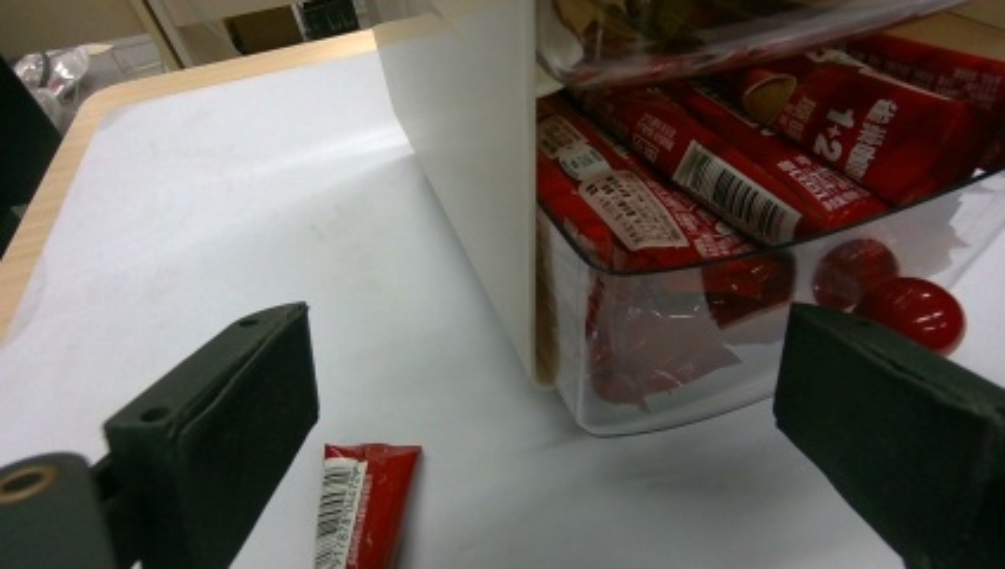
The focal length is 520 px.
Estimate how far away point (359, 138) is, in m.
0.262
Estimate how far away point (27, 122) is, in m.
1.036
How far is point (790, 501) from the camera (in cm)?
13.2
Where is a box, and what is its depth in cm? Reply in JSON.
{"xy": [470, 79], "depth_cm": 8.9}
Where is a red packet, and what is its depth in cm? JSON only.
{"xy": [368, 468], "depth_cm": 13.6}
